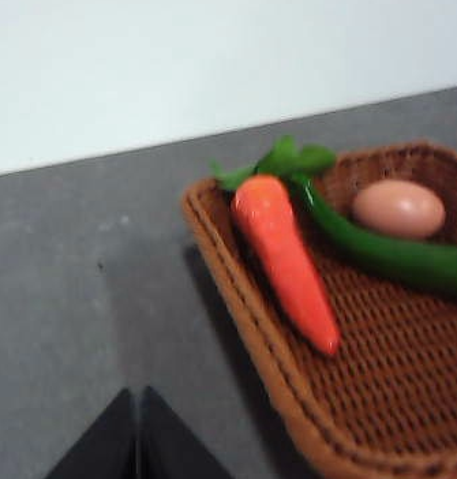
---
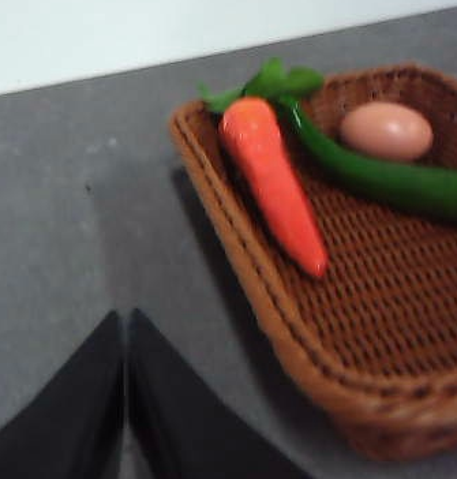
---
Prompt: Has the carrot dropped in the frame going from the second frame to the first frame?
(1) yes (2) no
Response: (1) yes

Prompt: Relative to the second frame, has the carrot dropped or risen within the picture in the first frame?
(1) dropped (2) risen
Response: (1) dropped

